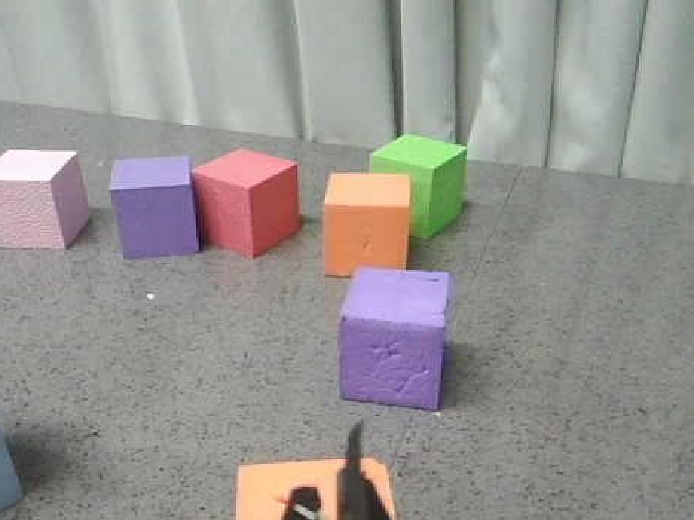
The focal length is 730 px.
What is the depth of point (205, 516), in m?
0.37
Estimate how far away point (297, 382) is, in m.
0.45
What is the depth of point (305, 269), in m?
0.57
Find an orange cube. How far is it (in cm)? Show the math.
Location: (366, 208)
Opposite edges: (324, 224), (409, 224)
Size in the image = 409 − 324 = 85 px
Physical size ≈ 6.1 cm
Distance = focal length × physical size ÷ size in the image = 730 × 6.1 ÷ 85 = 52.4 cm
